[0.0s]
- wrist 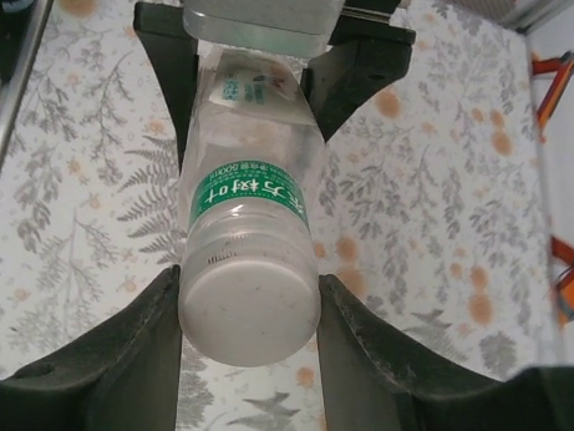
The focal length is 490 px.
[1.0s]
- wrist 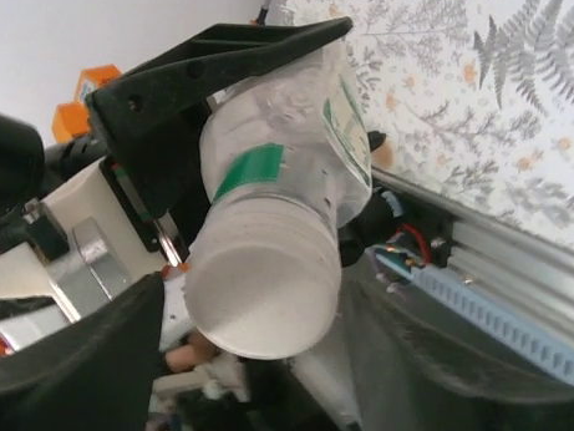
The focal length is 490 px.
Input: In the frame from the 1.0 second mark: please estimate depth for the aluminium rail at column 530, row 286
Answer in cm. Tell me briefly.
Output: Looks like 46.9 centimetres.
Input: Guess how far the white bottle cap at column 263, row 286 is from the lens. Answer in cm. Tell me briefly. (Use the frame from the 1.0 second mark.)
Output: Approximately 11.8 centimetres.
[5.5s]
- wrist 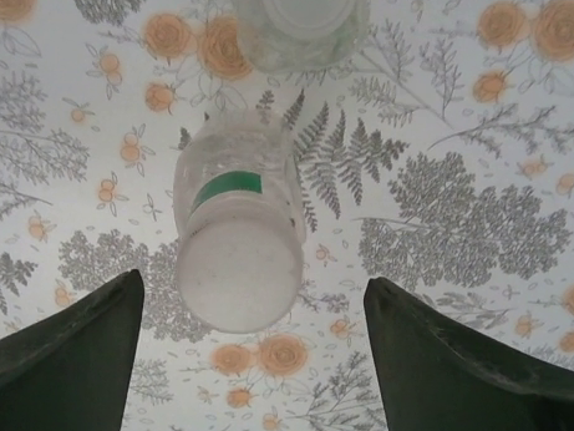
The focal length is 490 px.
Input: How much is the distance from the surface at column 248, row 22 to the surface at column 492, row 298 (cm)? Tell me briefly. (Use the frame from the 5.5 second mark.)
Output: Around 28.7 centimetres.
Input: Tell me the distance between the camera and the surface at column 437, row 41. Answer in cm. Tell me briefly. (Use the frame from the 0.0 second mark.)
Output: 76.0 centimetres from the camera.
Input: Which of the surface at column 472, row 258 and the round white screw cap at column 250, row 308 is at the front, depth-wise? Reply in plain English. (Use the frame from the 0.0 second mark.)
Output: Going with the round white screw cap at column 250, row 308.
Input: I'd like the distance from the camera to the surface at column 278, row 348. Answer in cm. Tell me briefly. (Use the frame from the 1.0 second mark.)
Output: 12.6 centimetres or so.
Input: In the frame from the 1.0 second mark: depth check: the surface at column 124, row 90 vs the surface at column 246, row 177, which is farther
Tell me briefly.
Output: That's the surface at column 124, row 90.
